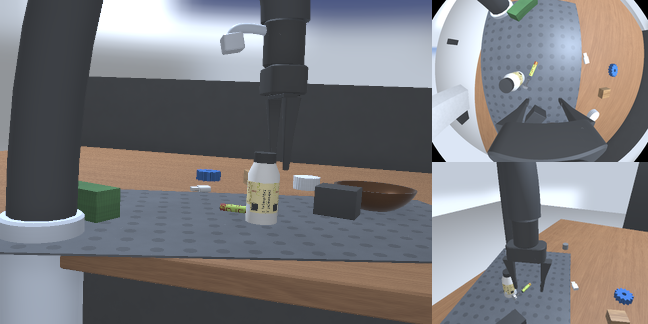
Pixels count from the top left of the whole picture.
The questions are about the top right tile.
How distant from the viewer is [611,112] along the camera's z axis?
270mm

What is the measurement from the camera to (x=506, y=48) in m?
0.211

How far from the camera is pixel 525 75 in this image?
0.229 m

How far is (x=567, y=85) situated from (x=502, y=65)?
213 millimetres

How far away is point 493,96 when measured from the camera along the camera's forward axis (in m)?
0.247

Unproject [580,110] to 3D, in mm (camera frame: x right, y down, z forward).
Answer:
(161, 115, 259)

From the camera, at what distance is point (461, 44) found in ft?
2.900

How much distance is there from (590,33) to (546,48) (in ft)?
0.587

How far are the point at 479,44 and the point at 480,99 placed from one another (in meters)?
1.214

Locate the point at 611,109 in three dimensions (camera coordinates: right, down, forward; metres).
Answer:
(0.386, 0.155, 0.266)

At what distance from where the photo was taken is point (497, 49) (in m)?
0.211

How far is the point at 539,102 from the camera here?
9.77 inches

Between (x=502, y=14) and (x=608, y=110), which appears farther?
(x=608, y=110)

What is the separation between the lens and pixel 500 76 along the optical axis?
0.230 meters

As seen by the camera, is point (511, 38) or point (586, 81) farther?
point (586, 81)

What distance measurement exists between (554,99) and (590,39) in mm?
247

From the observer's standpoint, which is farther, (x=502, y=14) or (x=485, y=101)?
(x=485, y=101)
